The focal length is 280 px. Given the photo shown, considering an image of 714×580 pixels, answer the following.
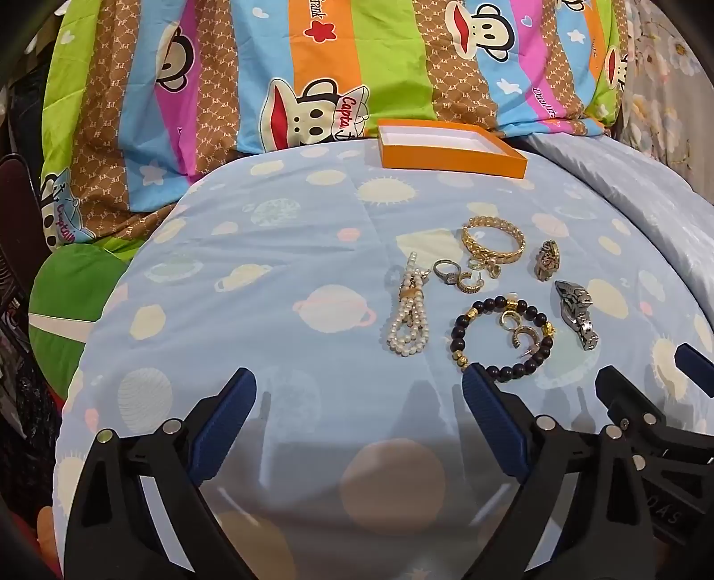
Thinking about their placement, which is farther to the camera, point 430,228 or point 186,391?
point 430,228

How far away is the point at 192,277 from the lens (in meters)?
0.205

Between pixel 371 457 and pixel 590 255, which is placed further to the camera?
pixel 590 255

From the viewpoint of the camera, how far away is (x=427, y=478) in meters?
0.101

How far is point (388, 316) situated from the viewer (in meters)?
0.168

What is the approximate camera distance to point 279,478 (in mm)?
103

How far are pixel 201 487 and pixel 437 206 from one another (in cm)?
29.2

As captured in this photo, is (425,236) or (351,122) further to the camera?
(351,122)

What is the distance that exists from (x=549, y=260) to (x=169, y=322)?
0.982 ft

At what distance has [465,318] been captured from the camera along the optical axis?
0.156 meters

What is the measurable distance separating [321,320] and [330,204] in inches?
5.73

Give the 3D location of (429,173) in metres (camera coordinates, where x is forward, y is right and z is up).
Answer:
(0.318, 0.092, 0.147)

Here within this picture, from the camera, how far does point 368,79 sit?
42.3 cm

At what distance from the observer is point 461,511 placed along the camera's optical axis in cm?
8.7

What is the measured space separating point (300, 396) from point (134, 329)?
15.4 cm

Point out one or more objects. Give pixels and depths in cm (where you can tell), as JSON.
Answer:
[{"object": "blue bedsheet", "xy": [267, 277], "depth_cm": 19.9}, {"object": "orange box", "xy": [451, 150], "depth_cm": 30.6}, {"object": "beaded bracelet", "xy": [502, 335]}]

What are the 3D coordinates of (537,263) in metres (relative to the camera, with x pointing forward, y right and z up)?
(0.184, 0.144, 0.021)

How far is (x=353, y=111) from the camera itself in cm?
46.2
